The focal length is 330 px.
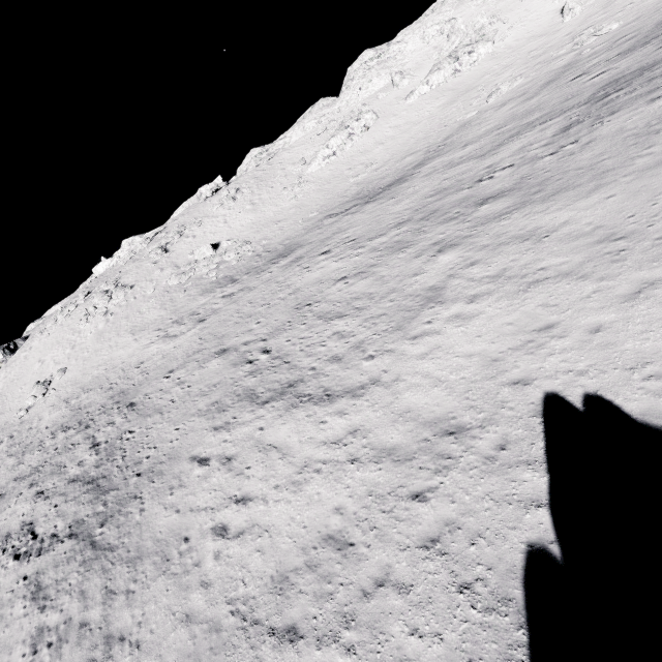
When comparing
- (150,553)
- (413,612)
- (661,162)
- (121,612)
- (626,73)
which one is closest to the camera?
(413,612)

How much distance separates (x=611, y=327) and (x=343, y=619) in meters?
9.59

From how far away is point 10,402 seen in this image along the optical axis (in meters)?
34.3

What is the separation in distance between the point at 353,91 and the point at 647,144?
5241 centimetres

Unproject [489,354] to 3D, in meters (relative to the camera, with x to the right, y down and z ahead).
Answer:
(4.97, 0.73, 10.36)

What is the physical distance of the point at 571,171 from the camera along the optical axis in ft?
48.1

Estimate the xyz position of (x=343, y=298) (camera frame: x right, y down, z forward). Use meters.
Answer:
(0.69, -1.73, 17.56)

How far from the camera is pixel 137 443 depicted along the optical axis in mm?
16359

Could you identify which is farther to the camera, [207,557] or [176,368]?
[176,368]

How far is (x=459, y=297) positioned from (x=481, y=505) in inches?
304

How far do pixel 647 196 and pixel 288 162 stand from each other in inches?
1851

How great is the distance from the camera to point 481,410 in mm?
9117

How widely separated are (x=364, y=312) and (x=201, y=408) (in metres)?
9.18

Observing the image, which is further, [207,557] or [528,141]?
[528,141]

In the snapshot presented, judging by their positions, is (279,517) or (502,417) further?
(279,517)

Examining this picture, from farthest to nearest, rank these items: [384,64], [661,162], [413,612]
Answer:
[384,64] → [661,162] → [413,612]

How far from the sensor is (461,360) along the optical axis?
1075 cm

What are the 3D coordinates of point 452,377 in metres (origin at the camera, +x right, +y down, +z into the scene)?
(3.85, 1.46, 10.48)

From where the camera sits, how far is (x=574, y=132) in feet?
56.2

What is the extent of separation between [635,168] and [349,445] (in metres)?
14.7

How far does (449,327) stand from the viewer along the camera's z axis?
12.1m

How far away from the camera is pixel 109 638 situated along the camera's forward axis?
30.1 ft

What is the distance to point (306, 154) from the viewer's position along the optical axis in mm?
48875
